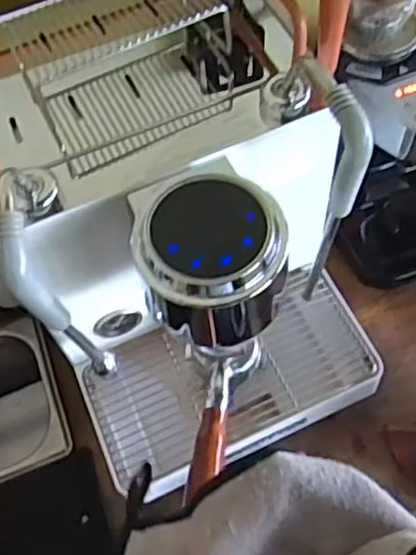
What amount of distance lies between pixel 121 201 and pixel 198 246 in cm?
7.6

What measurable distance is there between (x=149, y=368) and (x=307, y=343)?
0.17 metres

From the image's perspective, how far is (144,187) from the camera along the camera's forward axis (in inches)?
18.67

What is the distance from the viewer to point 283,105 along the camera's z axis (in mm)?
495

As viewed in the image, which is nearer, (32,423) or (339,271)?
(339,271)

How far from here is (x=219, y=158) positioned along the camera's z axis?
19.02 inches

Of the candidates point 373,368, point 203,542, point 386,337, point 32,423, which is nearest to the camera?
point 203,542

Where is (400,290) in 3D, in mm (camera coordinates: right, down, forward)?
(223, 14, 758)

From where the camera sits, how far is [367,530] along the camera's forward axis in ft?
1.02

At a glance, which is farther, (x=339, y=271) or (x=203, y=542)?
(x=339, y=271)

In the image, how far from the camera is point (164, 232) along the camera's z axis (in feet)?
1.45

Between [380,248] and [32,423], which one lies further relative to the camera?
[32,423]

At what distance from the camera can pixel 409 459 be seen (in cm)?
67.4

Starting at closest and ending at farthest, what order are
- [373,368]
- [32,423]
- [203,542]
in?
[203,542] → [373,368] → [32,423]

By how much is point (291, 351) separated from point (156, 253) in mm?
309

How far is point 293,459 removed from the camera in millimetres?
310

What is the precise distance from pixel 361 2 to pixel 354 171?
0.23 metres

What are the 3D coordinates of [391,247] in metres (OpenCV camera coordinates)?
(0.212, -0.036, 0.753)

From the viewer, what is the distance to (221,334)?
0.51 metres

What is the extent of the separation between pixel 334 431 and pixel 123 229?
0.36 metres

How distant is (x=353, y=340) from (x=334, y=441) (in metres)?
0.11

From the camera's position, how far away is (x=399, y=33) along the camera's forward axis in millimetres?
608

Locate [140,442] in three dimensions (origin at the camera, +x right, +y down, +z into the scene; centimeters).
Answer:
(-6.7, 16.2, 65.4)
